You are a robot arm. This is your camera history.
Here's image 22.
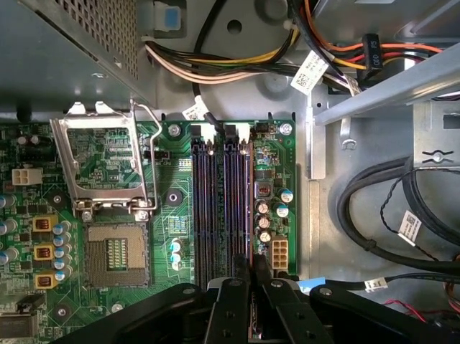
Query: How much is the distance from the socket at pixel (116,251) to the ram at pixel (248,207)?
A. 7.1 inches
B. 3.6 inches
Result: B
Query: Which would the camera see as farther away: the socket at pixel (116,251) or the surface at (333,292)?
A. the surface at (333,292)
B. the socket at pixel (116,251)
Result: B
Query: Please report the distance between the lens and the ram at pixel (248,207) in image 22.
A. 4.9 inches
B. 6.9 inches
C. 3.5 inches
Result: B
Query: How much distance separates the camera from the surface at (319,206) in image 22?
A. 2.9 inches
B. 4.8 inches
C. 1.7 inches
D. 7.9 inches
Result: D
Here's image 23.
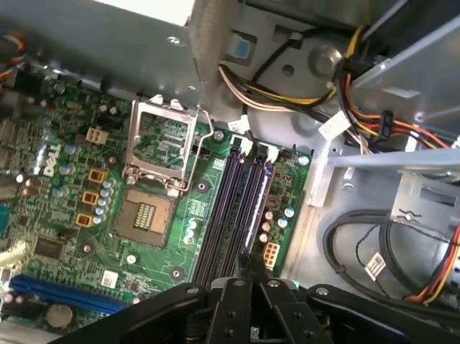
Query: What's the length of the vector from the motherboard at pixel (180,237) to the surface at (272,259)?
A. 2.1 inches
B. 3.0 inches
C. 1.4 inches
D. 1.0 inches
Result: B
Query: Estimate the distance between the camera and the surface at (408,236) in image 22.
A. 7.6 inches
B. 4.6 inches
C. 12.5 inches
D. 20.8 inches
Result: A
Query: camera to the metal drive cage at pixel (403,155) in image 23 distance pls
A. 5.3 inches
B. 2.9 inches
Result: A
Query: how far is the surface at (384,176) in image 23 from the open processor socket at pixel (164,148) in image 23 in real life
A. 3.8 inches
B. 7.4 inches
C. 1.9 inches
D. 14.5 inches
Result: B
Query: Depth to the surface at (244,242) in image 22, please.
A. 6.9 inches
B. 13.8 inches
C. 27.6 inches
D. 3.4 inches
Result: A
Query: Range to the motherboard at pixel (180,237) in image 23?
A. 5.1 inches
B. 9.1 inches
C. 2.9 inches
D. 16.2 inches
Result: B
